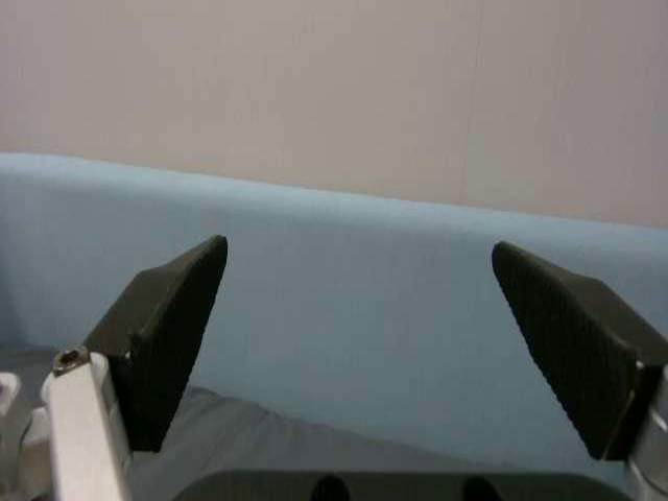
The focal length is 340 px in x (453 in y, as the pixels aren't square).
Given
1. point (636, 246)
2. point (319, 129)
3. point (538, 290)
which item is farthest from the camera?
point (319, 129)

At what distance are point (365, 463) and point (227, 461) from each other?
9.67 inches

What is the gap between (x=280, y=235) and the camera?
0.698m

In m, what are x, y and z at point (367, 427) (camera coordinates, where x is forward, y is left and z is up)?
(0.688, -0.076, -0.262)

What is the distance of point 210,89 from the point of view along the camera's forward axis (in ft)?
2.618

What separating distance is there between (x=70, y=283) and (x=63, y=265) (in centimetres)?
4.0

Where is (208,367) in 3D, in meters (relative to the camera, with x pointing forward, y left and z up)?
(0.772, 0.278, -0.192)

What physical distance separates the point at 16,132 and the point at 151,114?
446 mm

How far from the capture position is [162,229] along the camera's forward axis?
777 millimetres

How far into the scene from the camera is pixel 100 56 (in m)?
0.845

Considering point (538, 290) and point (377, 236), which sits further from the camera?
point (377, 236)

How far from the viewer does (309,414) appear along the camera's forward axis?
0.716 metres

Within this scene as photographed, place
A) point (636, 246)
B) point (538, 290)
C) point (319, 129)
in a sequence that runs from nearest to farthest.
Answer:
point (538, 290), point (636, 246), point (319, 129)

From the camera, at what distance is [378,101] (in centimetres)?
72.1

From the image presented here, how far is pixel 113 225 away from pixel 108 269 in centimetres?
8.6

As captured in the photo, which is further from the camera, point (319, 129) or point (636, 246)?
point (319, 129)

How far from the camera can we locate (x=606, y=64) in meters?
0.608

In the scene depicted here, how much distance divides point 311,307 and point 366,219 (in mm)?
175

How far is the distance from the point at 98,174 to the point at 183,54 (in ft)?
1.013

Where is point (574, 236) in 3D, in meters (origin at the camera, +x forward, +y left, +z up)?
(0.570, -0.414, 0.025)

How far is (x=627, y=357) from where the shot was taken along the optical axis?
73 millimetres

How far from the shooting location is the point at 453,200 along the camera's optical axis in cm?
72.7

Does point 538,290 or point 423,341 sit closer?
point 538,290
